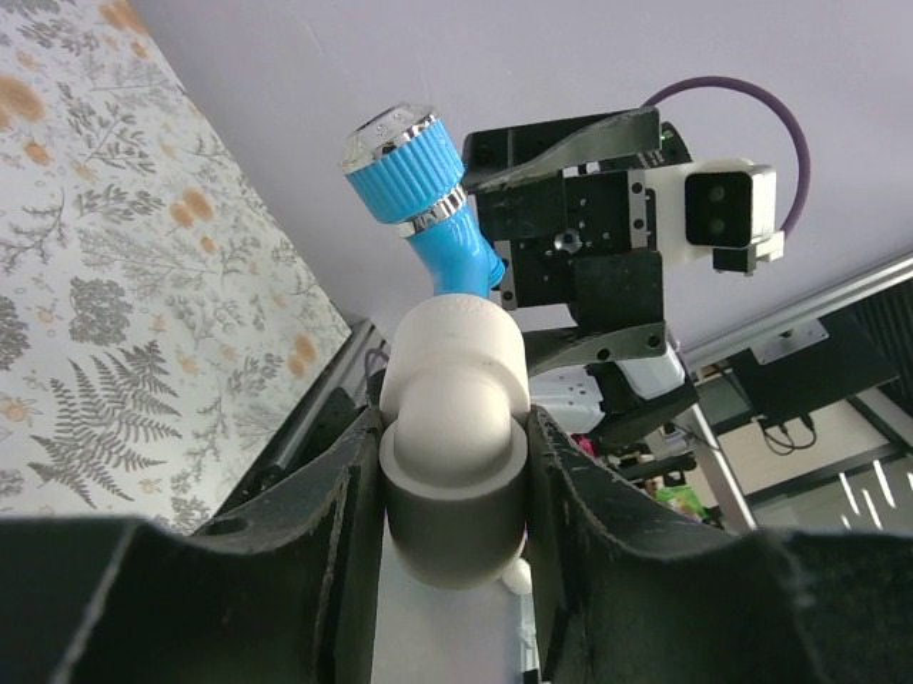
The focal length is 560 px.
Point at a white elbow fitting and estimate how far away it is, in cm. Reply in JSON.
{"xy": [454, 395], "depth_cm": 12.1}
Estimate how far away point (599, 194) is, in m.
0.319
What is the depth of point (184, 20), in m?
0.717
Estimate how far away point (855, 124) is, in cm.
71.8
